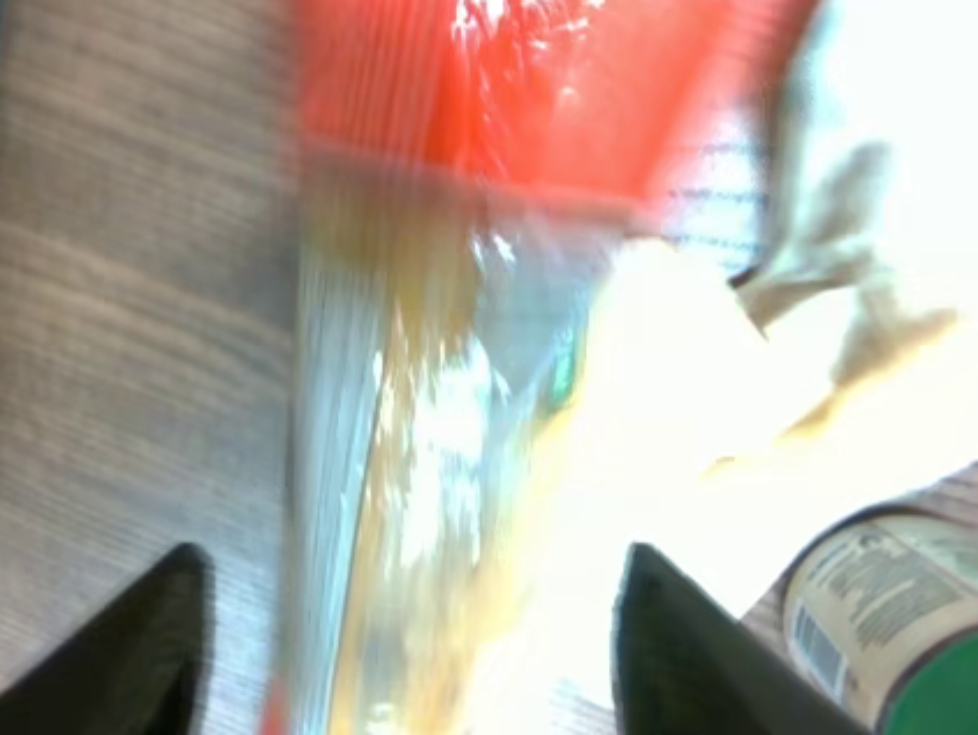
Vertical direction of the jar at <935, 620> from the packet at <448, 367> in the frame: down
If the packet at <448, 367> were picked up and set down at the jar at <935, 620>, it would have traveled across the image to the right.
